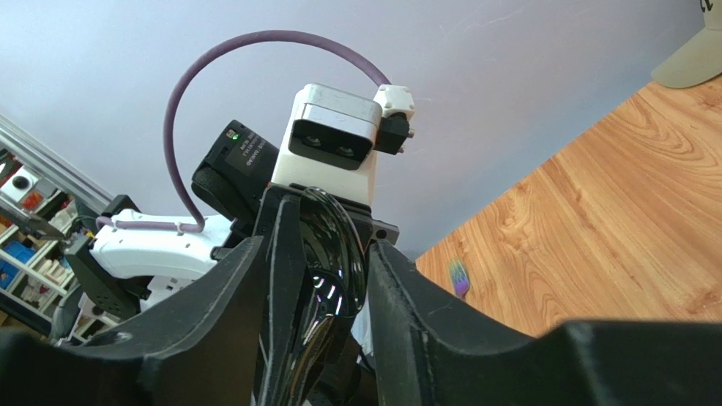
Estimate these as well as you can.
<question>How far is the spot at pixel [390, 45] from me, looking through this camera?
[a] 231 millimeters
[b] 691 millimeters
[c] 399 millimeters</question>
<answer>[b] 691 millimeters</answer>
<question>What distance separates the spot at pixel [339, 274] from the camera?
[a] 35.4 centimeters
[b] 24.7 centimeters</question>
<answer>[b] 24.7 centimeters</answer>
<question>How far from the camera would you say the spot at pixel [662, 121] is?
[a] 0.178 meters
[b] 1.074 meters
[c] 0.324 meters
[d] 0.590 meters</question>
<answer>[d] 0.590 meters</answer>
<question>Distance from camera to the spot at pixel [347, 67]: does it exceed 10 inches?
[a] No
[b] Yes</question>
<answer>[b] Yes</answer>
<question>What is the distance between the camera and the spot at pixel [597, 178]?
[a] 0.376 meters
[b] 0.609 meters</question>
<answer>[b] 0.609 meters</answer>
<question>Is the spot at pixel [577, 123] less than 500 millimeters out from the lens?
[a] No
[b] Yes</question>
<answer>[a] No</answer>
